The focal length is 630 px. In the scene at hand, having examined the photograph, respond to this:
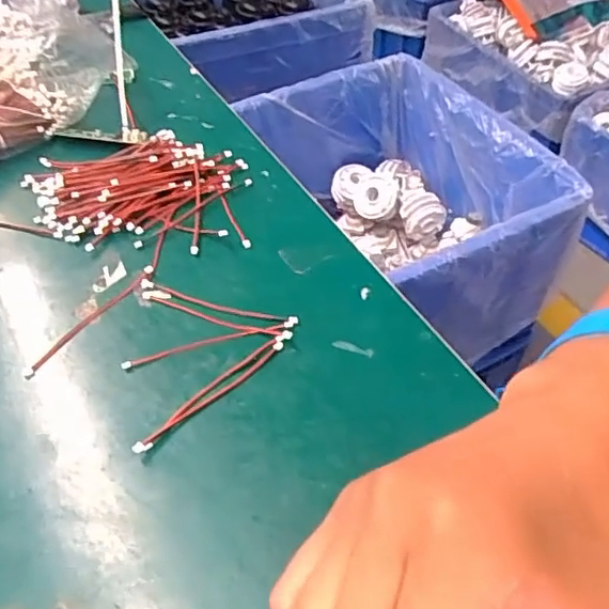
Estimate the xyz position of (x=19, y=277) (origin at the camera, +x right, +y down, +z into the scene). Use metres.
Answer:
(-0.196, -0.019, 0.433)

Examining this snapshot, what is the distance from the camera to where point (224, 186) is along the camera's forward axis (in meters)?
0.490

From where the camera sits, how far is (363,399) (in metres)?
0.364

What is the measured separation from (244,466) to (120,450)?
69 millimetres

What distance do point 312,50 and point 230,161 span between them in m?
0.682

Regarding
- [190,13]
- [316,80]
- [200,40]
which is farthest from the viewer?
[190,13]

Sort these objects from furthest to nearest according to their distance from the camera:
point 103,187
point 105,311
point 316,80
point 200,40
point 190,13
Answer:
point 190,13
point 200,40
point 316,80
point 103,187
point 105,311

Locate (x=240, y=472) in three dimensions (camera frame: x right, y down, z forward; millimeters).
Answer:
(-34, 90, 336)

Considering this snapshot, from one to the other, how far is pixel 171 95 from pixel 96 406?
340 millimetres

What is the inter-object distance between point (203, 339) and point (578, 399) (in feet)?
0.804

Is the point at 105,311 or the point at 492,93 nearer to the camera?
the point at 105,311

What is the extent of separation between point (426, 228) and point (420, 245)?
28 millimetres

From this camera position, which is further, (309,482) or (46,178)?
(46,178)

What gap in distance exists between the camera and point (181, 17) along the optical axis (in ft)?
3.936

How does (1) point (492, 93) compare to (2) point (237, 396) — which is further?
(1) point (492, 93)

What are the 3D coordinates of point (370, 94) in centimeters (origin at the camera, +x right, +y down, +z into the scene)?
(10.0, -32.0, 96.0)

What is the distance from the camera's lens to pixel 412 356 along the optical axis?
38.2cm

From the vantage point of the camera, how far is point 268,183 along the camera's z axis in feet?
1.625

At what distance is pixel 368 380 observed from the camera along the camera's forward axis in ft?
1.220

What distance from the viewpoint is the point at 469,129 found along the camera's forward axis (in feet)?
2.826

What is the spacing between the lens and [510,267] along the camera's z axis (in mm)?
739

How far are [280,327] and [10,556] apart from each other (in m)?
0.190

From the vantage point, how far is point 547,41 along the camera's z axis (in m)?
1.382
